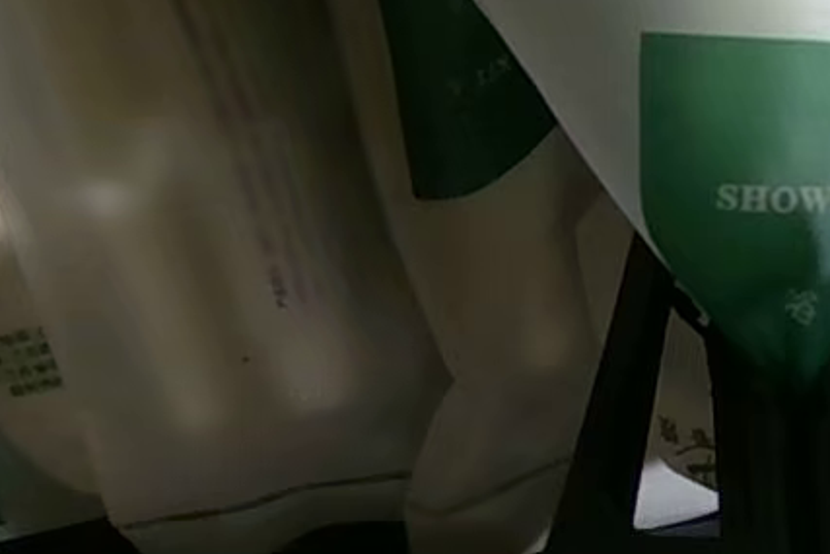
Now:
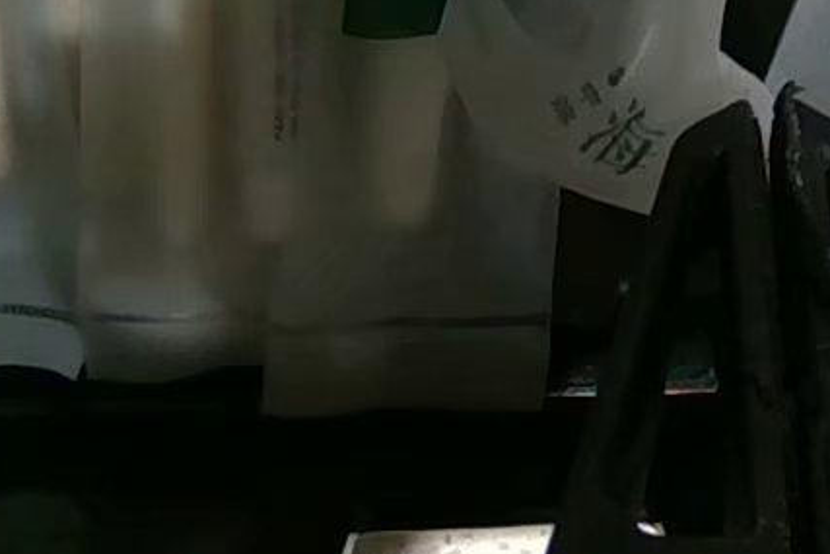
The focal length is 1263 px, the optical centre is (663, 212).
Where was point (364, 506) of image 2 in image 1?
out of view
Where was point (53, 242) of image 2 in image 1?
out of view
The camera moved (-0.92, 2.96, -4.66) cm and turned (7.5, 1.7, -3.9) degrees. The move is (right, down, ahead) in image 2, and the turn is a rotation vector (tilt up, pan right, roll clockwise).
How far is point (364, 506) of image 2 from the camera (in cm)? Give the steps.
Match in image 1: out of view, so can't triangulate
Depth ~ 17.0 cm
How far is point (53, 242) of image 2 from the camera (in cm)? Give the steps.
Match in image 1: out of view, so can't triangulate
Depth ~ 17.1 cm
